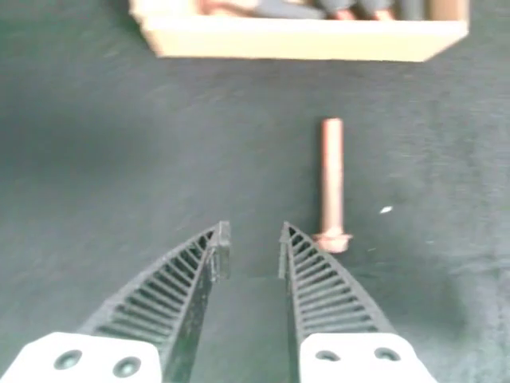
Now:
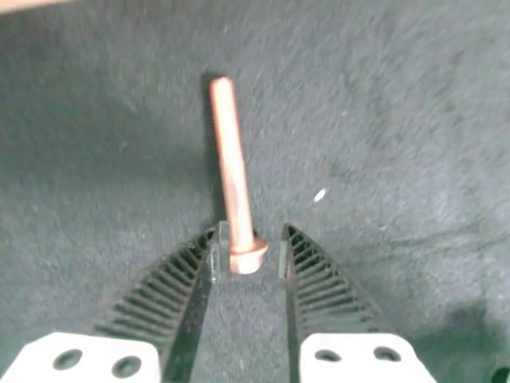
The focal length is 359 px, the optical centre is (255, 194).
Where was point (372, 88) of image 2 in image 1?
[427, 141]
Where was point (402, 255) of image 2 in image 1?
[442, 265]
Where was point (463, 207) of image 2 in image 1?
[486, 234]
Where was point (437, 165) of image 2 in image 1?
[468, 200]
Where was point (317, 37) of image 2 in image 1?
[395, 105]
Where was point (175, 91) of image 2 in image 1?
[300, 121]
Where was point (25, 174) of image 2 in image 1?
[182, 158]
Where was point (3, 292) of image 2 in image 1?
[130, 247]
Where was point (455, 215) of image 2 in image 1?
[480, 239]
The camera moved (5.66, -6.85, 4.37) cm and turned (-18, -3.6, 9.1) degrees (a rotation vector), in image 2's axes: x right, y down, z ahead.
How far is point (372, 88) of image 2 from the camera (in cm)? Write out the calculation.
In image 1: (427, 141)
Lens distortion: small
With the camera's turn undone = (427, 141) rotated by (18, 3.6, -9.1) degrees = (457, -23)
Shift in y = -23 - 88 = -111 px
Pixels from centre = -23 - 194 = -217 px
Depth = (focal length * move down - pixels from centre * move ahead) / shift = (359 * (-6.85) - (-217) * 4.37) / (-111) = (-2459.15 - (-948.29)) / (-111) = -1510.86 / (-111) = 13.6 cm
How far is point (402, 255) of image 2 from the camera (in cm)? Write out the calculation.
In image 1: (442, 265)
Lens distortion: small
With the camera's turn undone = (442, 265) rotated by (18, 3.6, -9.1) degrees = (472, 119)
Shift in y = 119 - 255 = -136 px
Pixels from centre = 119 - 194 = -75 px
Depth = (focal length * move down - pixels from centre * move ahead) / shift = (359 * (-6.85) - (-75) * 4.37) / (-136) = (-2459.15 - (-327.75)) / (-136) = -2131.4 / (-136) = 15.7 cm
